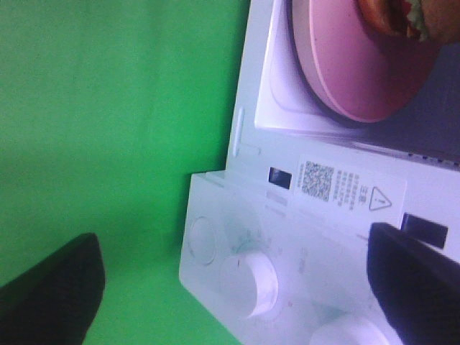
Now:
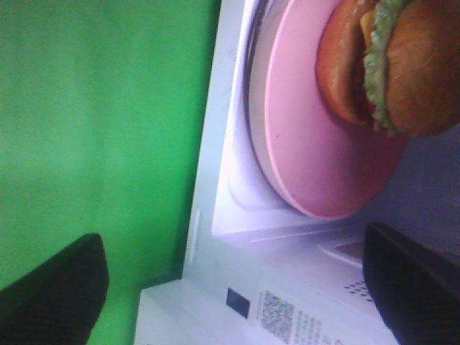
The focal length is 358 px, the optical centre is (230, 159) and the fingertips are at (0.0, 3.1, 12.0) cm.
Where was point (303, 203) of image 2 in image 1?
[340, 103]
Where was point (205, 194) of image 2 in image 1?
[247, 92]
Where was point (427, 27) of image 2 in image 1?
out of view
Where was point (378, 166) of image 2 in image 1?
[406, 84]
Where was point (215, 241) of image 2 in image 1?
[258, 131]
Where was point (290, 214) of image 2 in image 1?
[322, 121]
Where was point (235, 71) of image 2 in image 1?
out of view
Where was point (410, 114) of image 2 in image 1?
[443, 13]
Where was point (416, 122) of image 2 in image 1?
[448, 22]
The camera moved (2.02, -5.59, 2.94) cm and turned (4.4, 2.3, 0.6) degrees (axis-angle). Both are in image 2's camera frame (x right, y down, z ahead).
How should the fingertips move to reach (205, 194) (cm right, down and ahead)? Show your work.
Same point in image 1: (247, 92)
Lens distortion: small
Corrected for the turn = (247, 92) rotated by (-4.4, -2.3, -0.6) degrees = (232, 120)
Shift in y = 120 - 194 = -74 px
Pixels from centre = 120 - 159 = -39 px
Depth = (focal length · move down - pixels from centre · move ahead) / shift = (358 · (-5.59) - (-39) · 2.94) / (-74) = (-2001.22 - (-114.66)) / (-74) = -1886.56 / (-74) = 25.5 cm
Right of the camera = (x - centre x) · depth / focal length = (205 - 230) · 25.5 / 358 = -1.8 cm
Down from the camera = (y - centre y) · depth / focal length = (194 - 159) · 25.5 / 358 = 2.5 cm
From the fingertips = (right, down, depth) - fingertips = (-1.8, 2.5, 25.5) - (0.0, 3.1, 12.0) = (-1.8, -0.6, 13.5) cm
Between the fingers? no
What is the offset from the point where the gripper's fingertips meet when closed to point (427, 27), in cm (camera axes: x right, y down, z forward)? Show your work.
Same point in image 1: out of view, so can't triangulate
Depth by eye ≈ 22.7 cm
Right of the camera ≈ 12.3 cm
Down from the camera ≈ -8.2 cm
From the fingertips = (right, down, depth) - fingertips = (12.3, -8.2, 22.7) - (0.0, 3.1, 12.0) = (12.3, -11.3, 10.7) cm
Between the fingers? no
